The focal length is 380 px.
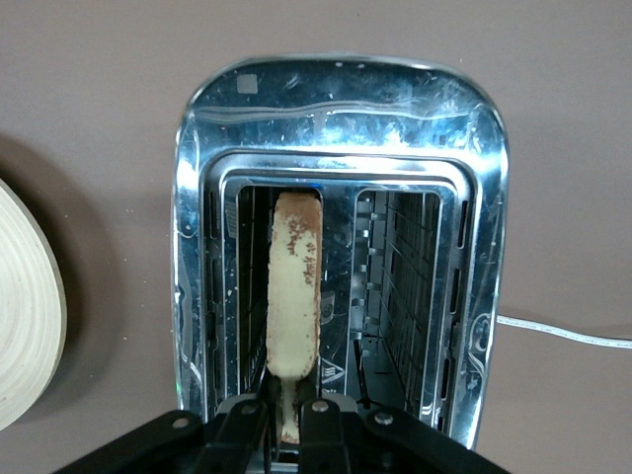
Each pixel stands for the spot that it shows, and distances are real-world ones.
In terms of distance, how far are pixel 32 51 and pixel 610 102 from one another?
0.498 metres

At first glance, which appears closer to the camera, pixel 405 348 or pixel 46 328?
pixel 405 348

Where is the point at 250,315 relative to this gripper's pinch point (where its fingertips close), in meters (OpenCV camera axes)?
(-0.024, -0.020, 0.032)

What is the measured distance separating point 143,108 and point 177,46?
0.060 meters

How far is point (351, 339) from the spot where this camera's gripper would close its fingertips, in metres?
0.154

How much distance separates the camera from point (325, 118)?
0.160 meters

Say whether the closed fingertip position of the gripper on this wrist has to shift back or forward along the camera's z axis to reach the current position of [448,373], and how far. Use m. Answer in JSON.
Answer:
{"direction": "forward", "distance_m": 0.023}

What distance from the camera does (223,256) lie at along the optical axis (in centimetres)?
17.4

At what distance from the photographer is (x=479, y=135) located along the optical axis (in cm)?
16.1

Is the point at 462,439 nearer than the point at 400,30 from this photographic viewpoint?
Yes

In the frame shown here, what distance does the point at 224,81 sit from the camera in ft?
0.524

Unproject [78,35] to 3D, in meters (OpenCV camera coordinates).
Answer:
(-0.204, -0.174, 0.322)

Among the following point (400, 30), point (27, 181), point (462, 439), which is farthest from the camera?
point (27, 181)

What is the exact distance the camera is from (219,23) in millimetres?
319

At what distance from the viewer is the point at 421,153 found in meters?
0.163

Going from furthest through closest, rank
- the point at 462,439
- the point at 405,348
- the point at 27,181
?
the point at 27,181
the point at 405,348
the point at 462,439

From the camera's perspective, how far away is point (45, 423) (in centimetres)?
39.3

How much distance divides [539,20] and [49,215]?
46.3 centimetres

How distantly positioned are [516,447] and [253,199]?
0.387 m

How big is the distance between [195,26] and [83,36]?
0.096 metres

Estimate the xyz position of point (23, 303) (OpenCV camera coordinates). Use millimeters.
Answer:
(-267, 59, 343)

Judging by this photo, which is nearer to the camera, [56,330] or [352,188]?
[352,188]

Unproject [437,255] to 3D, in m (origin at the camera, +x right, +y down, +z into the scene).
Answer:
(0.056, 0.008, 0.177)

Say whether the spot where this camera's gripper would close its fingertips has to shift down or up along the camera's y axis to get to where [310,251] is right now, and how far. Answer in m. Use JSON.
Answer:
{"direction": "up", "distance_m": 0.055}

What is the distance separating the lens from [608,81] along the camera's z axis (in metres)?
0.321

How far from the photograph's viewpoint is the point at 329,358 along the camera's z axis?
0.593ft

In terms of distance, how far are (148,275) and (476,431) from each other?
30.1 cm
